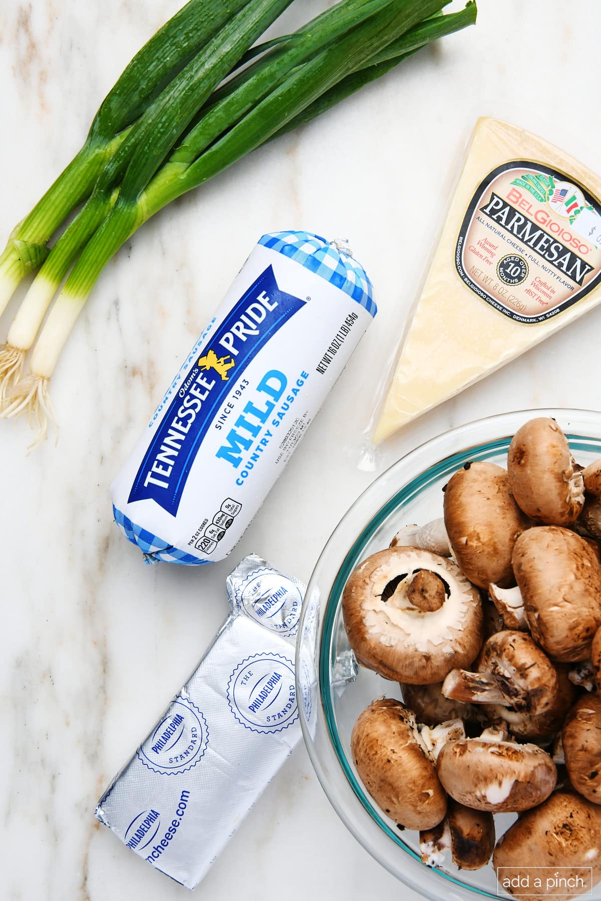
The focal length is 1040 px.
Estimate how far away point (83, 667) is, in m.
0.552
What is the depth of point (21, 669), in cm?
55.3
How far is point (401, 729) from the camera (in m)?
0.402
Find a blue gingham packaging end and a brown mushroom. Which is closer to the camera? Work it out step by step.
Blue gingham packaging end: at (325, 262), depth: about 50.0 cm
Brown mushroom: at (411, 615), depth: about 41.0 cm
Depths: 41.0 < 50.0
Closer: brown mushroom
